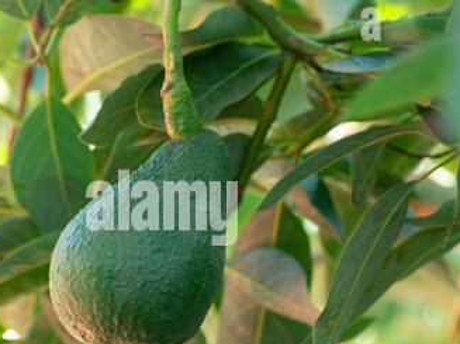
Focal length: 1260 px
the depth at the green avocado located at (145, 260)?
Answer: 0.528 m.
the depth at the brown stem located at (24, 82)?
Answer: 0.926 m.
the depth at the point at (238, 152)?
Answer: 0.664 m.
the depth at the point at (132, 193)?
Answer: 0.553 m.
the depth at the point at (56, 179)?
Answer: 0.702 m.
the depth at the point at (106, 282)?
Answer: 0.530 m.
